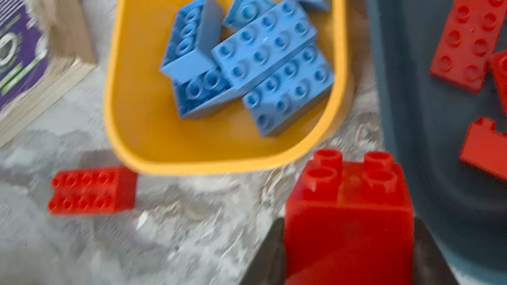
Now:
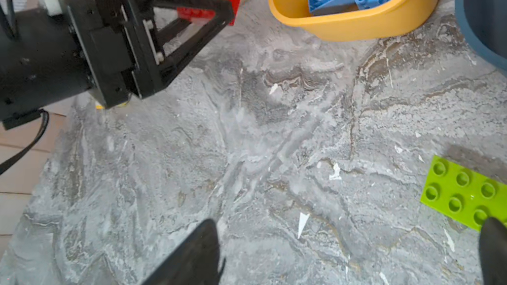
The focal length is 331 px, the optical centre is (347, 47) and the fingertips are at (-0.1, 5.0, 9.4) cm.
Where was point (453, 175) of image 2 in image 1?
out of view
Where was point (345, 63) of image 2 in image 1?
[241, 181]
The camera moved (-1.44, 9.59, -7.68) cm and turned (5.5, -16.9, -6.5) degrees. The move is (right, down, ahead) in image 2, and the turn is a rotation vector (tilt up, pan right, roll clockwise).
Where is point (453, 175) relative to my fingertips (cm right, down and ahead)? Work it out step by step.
Same point in image 1: out of view, so can't triangulate
Depth by eye: about 22.2 cm
Right of the camera: about 7.1 cm
Down from the camera: about 8.1 cm
Offset = (right, down, depth) - fingertips = (7.1, 8.1, 22.2) - (-0.1, 5.0, 9.4) = (7.2, 3.1, 12.8) cm
Is that point where the fingertips would close? no
